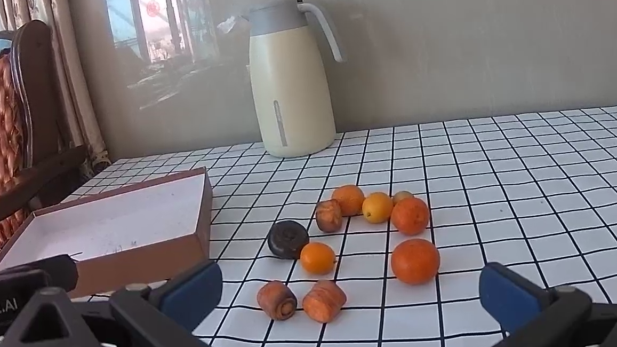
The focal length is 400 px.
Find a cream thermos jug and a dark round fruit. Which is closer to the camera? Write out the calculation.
Cream thermos jug: at (286, 67), depth ~ 62.6 cm
Dark round fruit: at (286, 238), depth ~ 40.2 cm
Depths: 40.2 < 62.6
Answer: dark round fruit
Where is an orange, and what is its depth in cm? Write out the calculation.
Location: (414, 260)
Edges: (391, 261), (439, 261)
Span in the image = 439 - 391 = 48 px
Real span ~ 4.2 cm
Distance = focal length * real span / span in the image = 400 * 4.2 / 48 = 35.0 cm
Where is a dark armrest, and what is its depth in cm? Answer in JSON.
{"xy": [25, 185], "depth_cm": 61.1}
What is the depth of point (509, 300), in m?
0.105
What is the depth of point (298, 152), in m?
0.674
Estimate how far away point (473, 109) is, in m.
0.745
